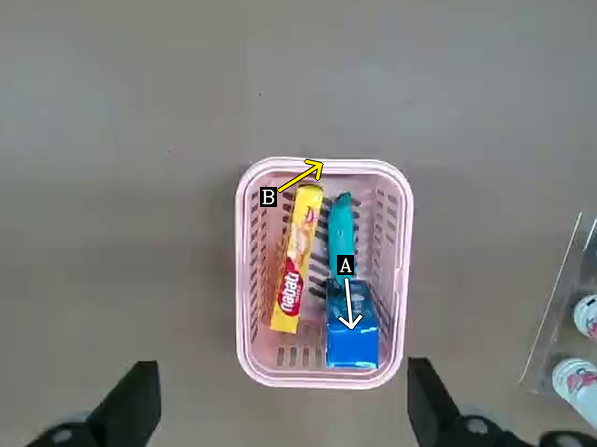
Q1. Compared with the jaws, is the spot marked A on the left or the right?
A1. right

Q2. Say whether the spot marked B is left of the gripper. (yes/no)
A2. no

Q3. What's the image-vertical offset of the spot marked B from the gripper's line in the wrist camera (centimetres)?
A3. up by 7.4 centimeters

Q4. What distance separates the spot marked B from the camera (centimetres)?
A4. roughly 46.4 centimeters

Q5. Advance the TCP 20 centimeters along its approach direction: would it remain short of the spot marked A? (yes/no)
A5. yes

